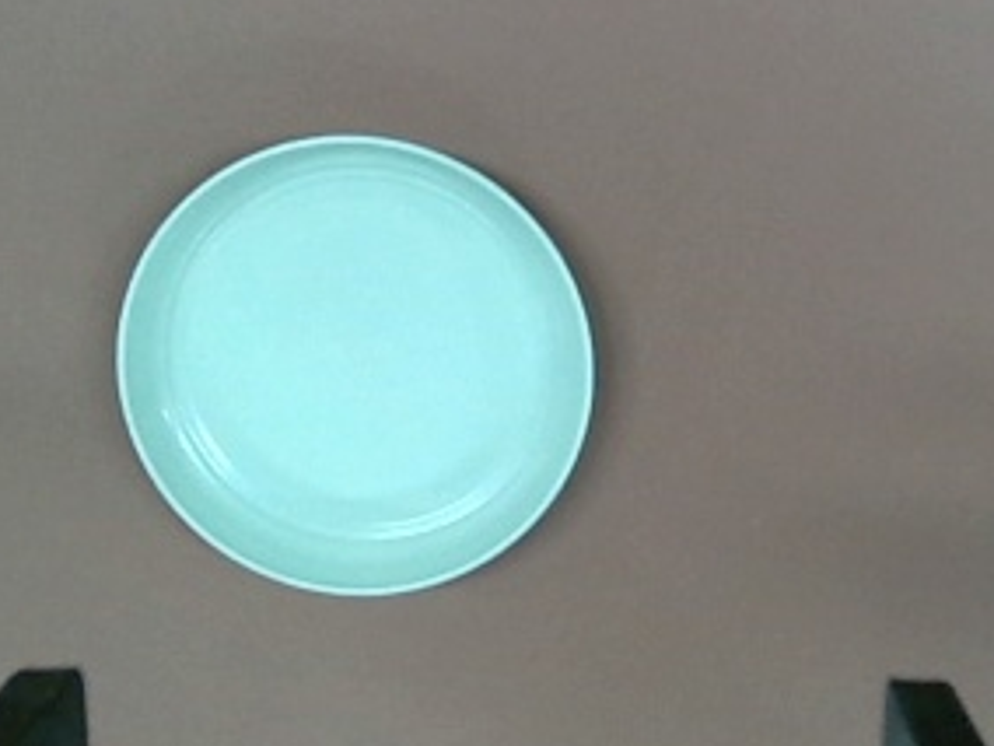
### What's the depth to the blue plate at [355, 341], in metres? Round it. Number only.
0.58

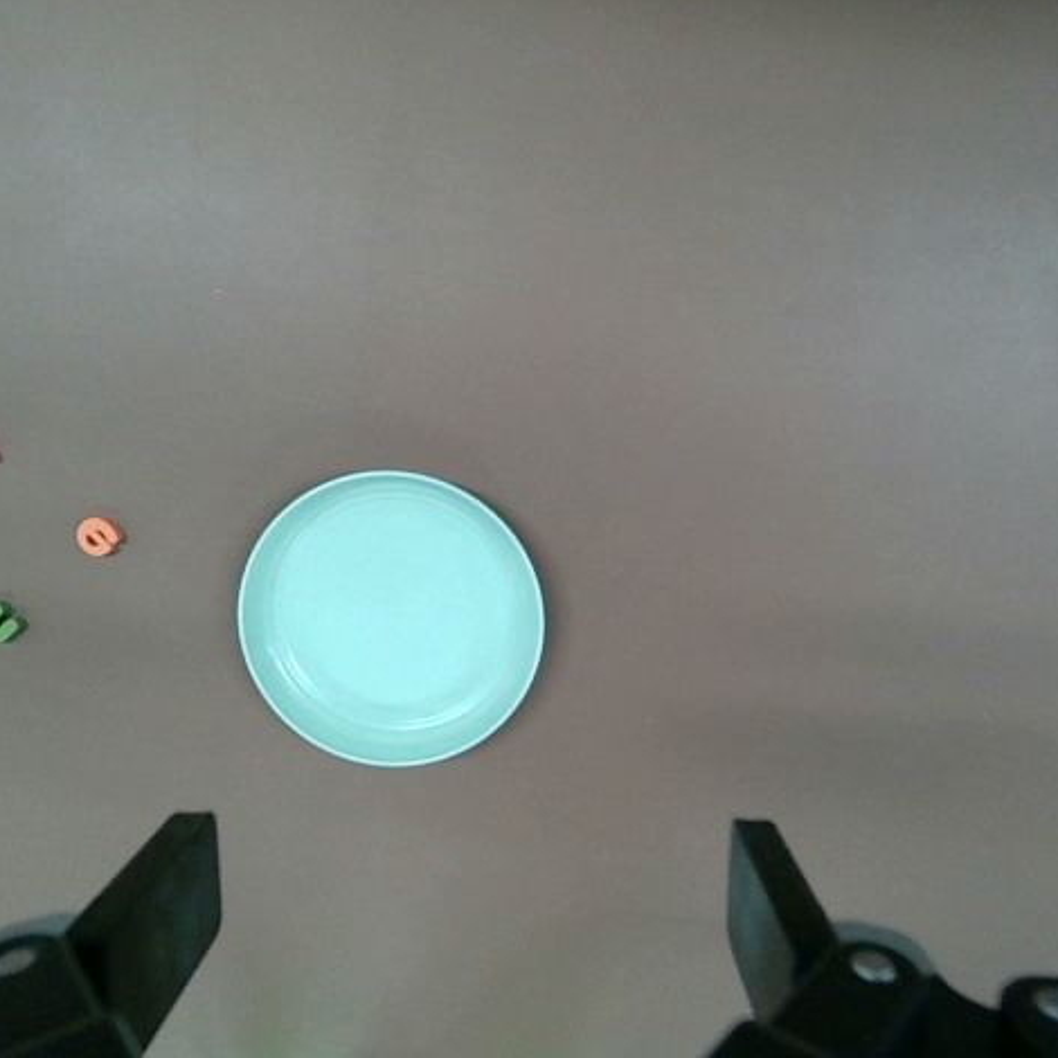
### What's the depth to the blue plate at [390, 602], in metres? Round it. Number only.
0.58

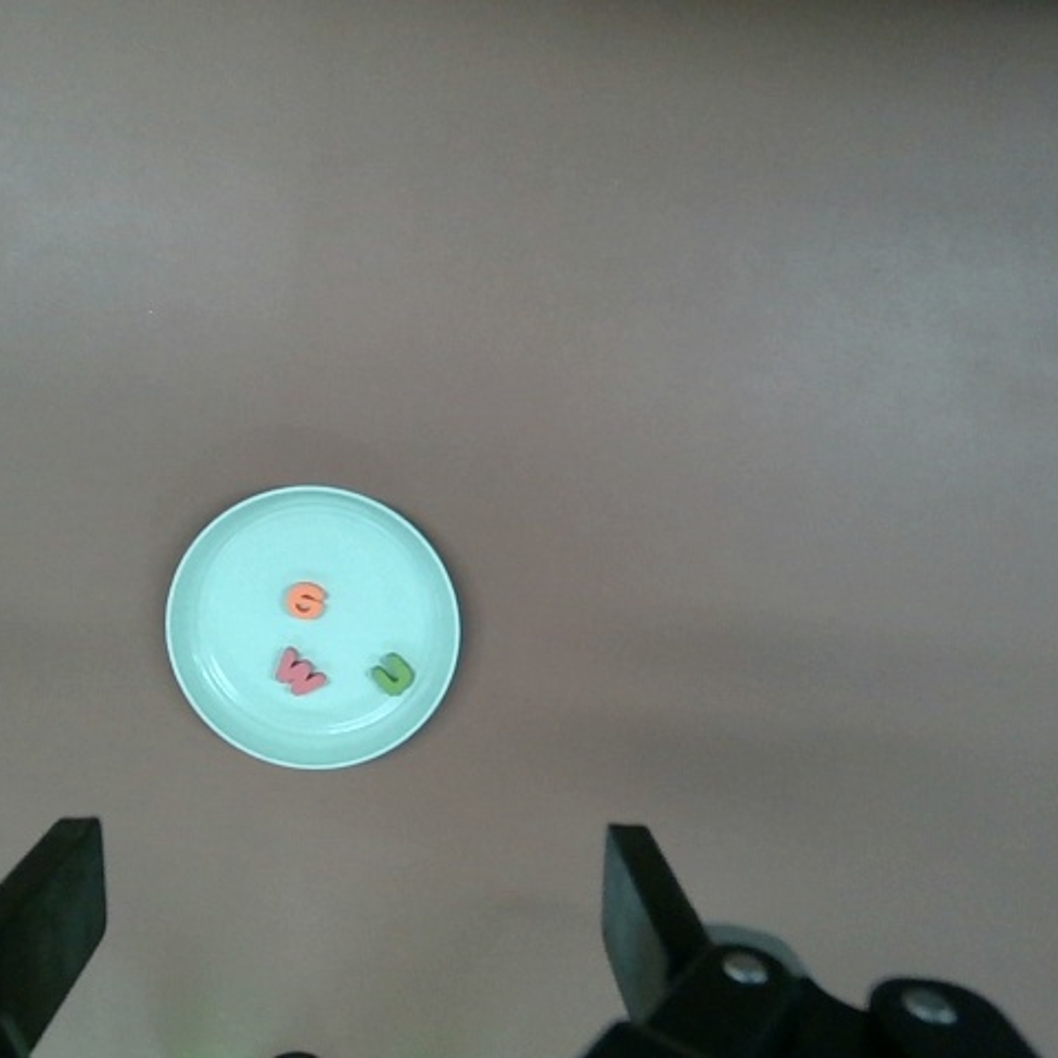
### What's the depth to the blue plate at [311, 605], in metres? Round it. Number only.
0.59

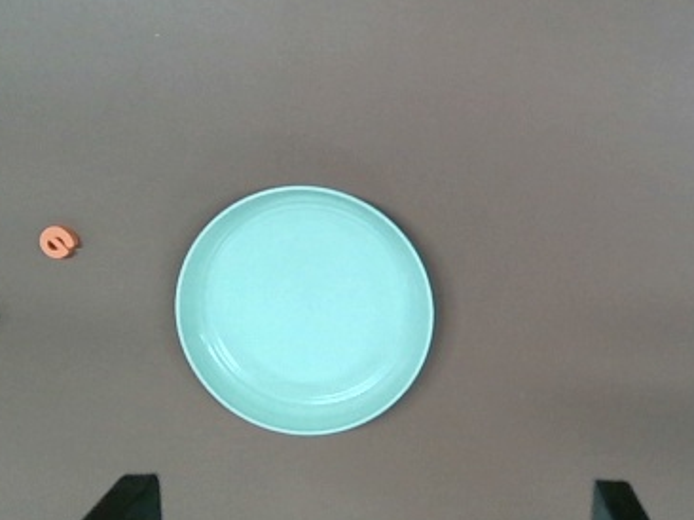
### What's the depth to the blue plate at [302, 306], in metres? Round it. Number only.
0.58

